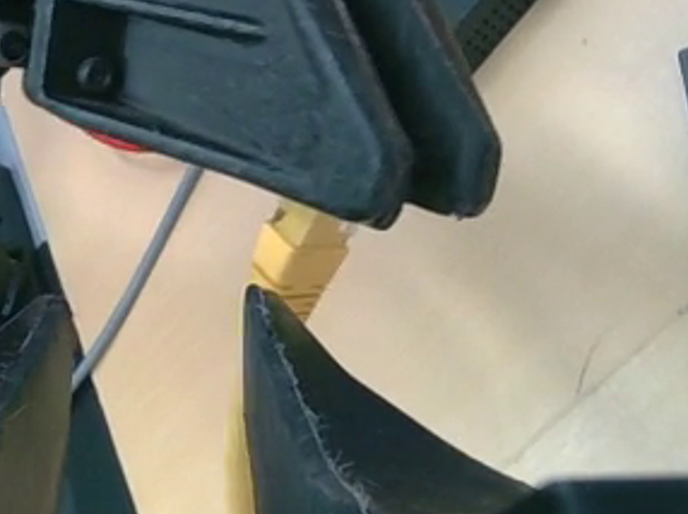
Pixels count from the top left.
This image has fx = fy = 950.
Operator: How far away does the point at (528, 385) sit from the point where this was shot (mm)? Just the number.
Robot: 338
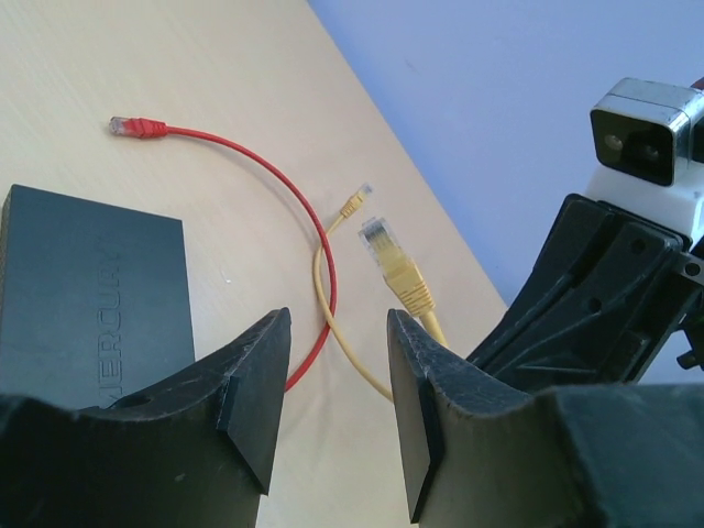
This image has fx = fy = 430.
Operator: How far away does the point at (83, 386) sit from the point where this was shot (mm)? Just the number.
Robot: 221
